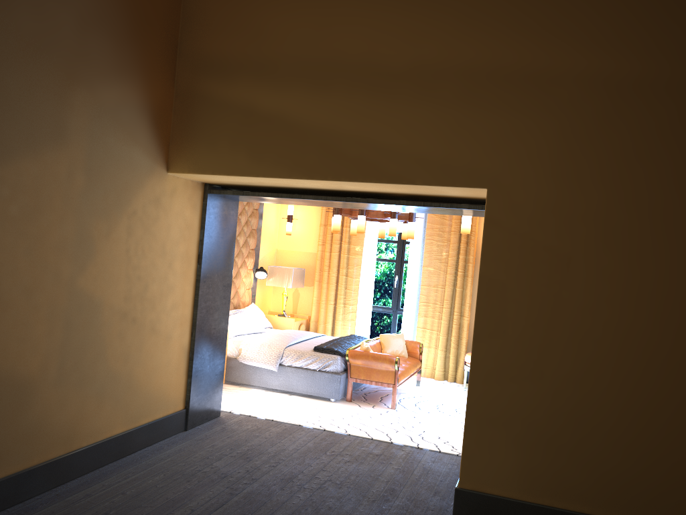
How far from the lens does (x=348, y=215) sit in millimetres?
7130

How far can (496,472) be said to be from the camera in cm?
391

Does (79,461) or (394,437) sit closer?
(79,461)

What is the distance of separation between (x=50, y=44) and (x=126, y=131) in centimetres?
81

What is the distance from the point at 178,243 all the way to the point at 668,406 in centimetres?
375

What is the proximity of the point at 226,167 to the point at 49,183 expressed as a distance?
1325 millimetres

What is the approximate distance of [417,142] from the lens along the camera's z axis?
161 inches

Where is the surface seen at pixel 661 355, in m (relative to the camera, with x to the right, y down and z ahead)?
(1.94, 0.52, 3.61)

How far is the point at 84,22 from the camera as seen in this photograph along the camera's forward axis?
3748mm

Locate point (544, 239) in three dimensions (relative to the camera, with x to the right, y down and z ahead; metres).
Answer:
(1.30, -0.20, 3.83)

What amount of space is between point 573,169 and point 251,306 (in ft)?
18.6

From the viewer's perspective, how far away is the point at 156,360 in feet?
15.8

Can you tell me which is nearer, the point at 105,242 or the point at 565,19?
the point at 565,19

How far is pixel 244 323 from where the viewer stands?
7.80m

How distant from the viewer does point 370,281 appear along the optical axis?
907cm

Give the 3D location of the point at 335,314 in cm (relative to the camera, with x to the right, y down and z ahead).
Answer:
(-12, 69, 920)

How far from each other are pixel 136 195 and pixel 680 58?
3.72 meters

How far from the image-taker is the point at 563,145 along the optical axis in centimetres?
380

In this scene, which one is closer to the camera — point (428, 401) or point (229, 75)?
point (229, 75)

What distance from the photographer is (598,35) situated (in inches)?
147

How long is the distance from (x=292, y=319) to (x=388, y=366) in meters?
2.51

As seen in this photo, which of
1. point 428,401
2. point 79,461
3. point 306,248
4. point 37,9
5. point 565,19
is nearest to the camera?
point 37,9

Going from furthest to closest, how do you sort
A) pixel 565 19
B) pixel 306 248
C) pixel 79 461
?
1. pixel 306 248
2. pixel 79 461
3. pixel 565 19
